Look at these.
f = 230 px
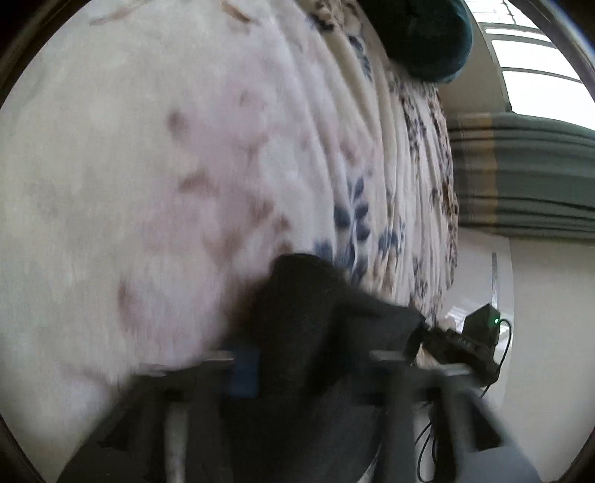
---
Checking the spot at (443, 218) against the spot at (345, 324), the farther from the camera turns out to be the spot at (443, 218).
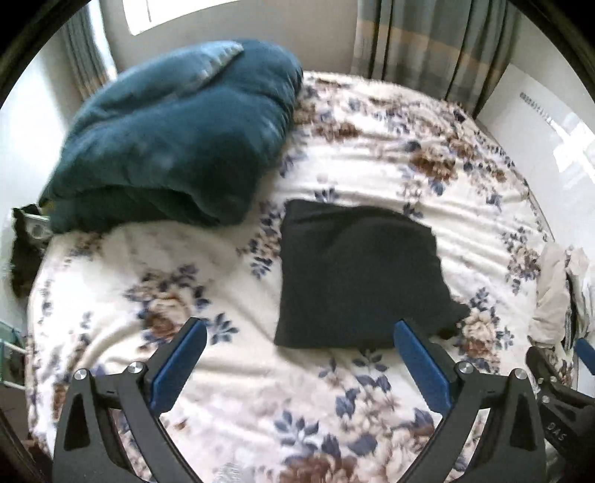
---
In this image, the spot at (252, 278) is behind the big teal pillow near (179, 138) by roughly 10 centimetres.
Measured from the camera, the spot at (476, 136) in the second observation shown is 71 centimetres away.
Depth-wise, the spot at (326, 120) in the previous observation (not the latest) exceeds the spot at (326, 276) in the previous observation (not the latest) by 4 centimetres.
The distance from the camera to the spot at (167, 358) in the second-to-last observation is 7 centimetres.
